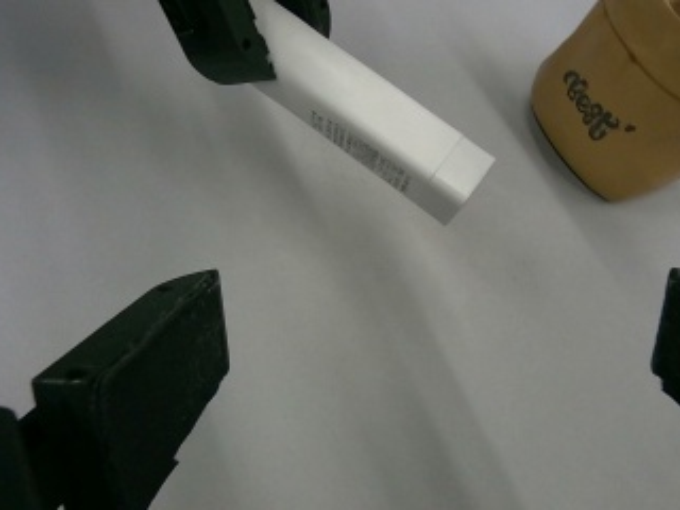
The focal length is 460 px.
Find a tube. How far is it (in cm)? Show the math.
Position in the image: (404, 143)
Opposite edges: (331, 139), (377, 75)
Apparent size = sqrt((377 - 331)^2 + (139 - 75)^2) = 79 px
Physical size: about 2.2 cm
Depth = focal length * physical size / apparent size = 460 * 2.2 / 79 = 12.8 cm
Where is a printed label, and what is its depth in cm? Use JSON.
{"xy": [364, 154], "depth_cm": 13.4}
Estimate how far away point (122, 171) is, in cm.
17.3
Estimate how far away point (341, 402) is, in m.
0.151
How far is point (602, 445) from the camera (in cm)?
16.1
